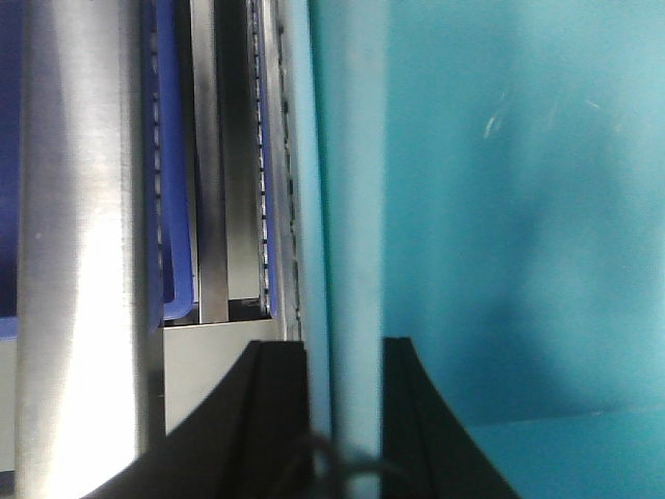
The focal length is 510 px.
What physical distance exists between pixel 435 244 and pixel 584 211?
0.061m

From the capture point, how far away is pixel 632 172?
0.686 feet

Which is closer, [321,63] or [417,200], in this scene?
[321,63]

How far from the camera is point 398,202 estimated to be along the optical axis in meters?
0.206

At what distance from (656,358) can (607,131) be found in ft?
0.309

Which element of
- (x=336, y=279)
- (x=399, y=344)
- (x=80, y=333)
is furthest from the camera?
(x=80, y=333)

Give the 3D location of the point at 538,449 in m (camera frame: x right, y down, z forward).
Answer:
(0.085, 0.087, 0.201)

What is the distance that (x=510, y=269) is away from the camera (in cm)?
20.8

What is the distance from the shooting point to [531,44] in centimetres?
20.4

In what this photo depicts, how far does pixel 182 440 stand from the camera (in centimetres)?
7.3

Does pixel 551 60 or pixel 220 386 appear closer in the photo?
pixel 220 386

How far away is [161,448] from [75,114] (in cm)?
15.2

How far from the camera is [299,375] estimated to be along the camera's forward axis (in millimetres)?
90

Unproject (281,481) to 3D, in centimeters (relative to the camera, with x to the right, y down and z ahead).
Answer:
(-0.5, 3.4, 6.9)

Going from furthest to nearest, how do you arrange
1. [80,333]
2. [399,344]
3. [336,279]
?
[80,333] → [399,344] → [336,279]

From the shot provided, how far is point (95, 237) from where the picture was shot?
0.602 feet

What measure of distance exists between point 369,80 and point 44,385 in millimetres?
158

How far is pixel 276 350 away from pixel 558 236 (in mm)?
153

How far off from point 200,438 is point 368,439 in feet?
0.078

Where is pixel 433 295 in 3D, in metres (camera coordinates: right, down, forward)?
(0.046, 0.029, 0.210)

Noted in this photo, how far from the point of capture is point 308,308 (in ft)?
0.271

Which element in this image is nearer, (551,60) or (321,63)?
(321,63)

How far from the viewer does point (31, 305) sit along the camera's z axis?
0.178m
